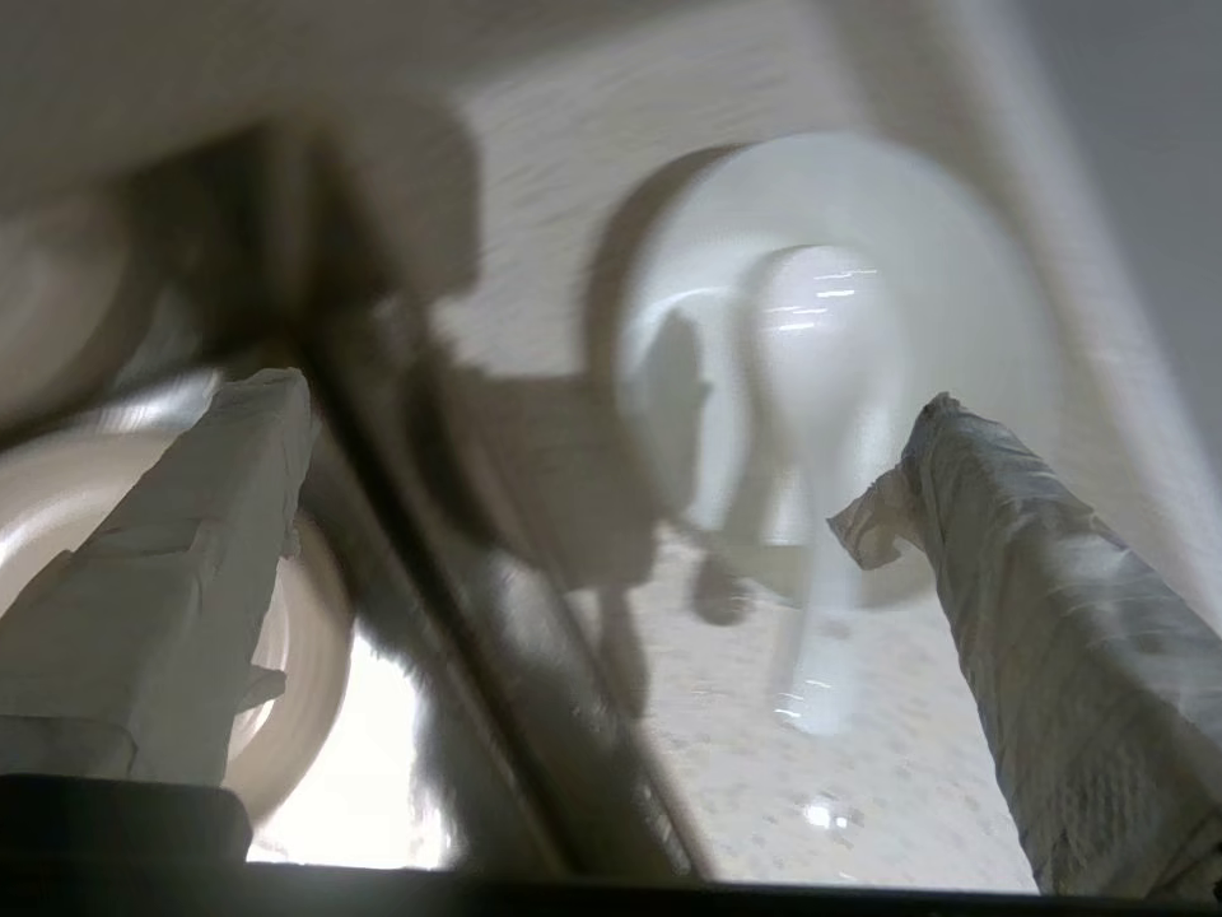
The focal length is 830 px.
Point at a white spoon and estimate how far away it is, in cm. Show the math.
Position in the image: (819, 307)
Edges: (819, 246), (819, 734)
Size in pixels = 734 - 246 = 488 px
True size ≈ 14.7 cm
Depth = focal length × true size / size in pixels = 830 × 14.7 / 488 = 25.0 cm
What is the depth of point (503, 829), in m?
0.43
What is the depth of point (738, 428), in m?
0.24
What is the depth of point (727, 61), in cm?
25.5
